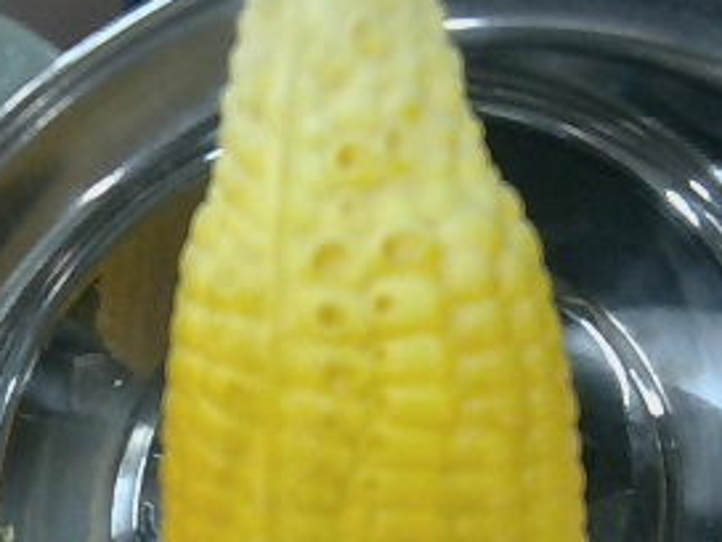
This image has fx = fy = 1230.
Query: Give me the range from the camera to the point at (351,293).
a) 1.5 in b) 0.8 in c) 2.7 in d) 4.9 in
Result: d
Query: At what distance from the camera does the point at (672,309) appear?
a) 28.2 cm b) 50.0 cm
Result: a
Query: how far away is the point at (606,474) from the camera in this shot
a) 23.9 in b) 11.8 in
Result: b
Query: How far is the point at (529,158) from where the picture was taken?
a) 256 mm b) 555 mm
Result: a
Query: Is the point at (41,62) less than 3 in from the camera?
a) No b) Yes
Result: a
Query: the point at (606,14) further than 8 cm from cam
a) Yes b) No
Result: a
